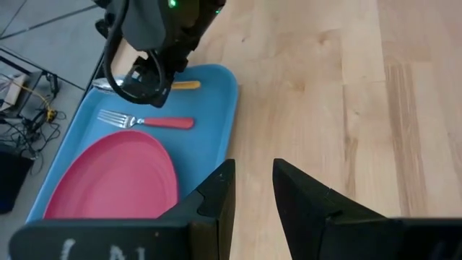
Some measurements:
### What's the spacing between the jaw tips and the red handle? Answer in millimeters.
about 275 mm

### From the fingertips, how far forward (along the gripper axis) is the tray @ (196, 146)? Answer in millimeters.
about 220 mm

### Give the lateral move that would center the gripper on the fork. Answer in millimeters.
226 mm to the left

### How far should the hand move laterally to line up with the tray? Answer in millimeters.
64 mm to the left

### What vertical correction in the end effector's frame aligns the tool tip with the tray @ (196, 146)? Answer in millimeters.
82 mm down

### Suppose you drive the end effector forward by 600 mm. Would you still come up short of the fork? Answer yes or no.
no

